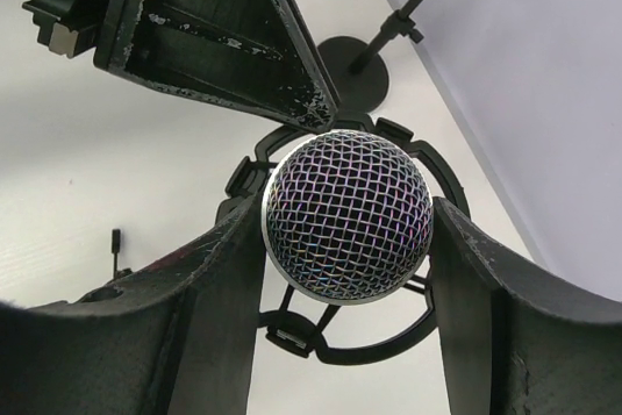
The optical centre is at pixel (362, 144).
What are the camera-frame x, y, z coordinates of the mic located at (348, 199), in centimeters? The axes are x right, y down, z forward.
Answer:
-0.4, 1.5, 12.2
